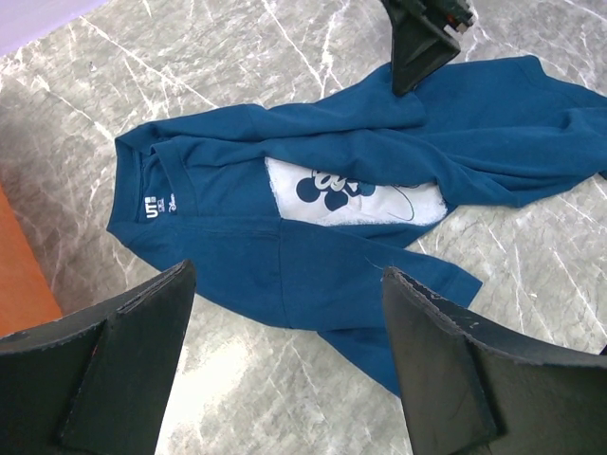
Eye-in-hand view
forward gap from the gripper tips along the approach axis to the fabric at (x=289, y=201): 0.191 m
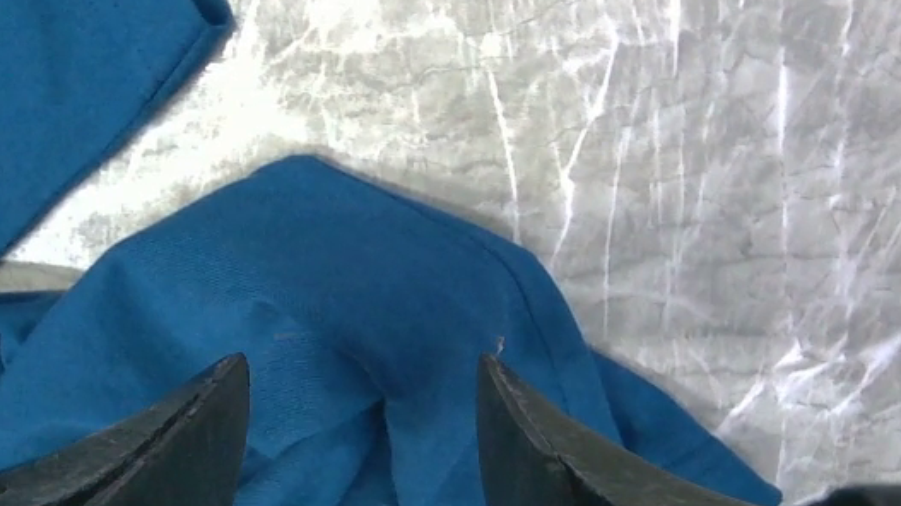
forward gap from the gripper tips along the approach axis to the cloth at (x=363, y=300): 0.022 m
